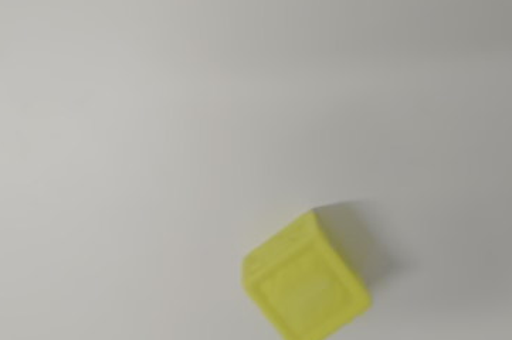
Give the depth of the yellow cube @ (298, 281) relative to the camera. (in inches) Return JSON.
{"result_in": 15.7}
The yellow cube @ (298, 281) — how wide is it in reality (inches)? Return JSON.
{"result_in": 2.1}
